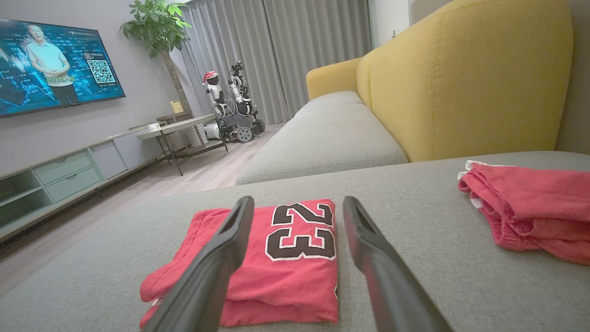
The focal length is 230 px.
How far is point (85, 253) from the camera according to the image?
1.405ft

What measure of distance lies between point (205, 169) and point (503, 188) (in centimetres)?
225.2

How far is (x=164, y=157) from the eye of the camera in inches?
115.52

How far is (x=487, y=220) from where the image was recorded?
0.871 ft

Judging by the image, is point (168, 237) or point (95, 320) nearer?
point (95, 320)

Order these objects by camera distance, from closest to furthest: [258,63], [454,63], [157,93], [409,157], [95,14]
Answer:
[454,63] → [409,157] → [95,14] → [157,93] → [258,63]

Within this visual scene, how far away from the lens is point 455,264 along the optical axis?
8.82 inches

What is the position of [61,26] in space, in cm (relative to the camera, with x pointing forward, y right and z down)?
(190.3, -211.0, -142.5)

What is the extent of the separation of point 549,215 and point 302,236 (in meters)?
0.23

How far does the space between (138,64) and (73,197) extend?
1860 mm

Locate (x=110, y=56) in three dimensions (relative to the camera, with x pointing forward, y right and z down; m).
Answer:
(2.381, -2.012, -1.393)

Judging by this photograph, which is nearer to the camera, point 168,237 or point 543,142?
point 168,237

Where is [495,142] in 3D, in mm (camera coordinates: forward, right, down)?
(523, 472, -99)

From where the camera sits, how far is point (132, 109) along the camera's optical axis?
260.0 centimetres

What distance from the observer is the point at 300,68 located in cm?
346.2

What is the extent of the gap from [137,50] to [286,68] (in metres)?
1.97

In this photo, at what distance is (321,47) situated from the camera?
3296 millimetres

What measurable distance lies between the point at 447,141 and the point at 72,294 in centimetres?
79.1

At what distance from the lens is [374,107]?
1358mm

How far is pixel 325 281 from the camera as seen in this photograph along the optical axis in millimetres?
213

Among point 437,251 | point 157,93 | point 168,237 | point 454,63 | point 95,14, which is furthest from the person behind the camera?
point 157,93

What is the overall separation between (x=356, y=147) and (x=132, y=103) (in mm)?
2945
